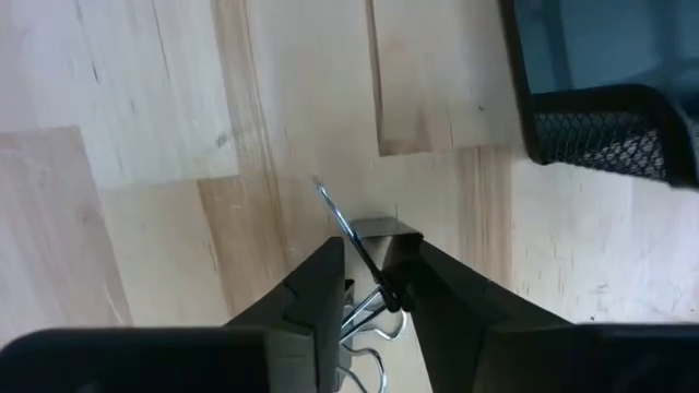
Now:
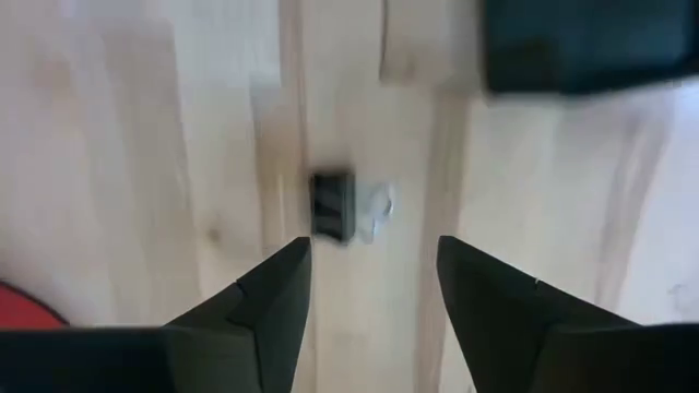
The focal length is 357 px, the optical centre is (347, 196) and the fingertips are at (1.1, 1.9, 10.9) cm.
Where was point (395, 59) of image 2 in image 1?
[397, 131]
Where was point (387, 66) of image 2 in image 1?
[386, 141]
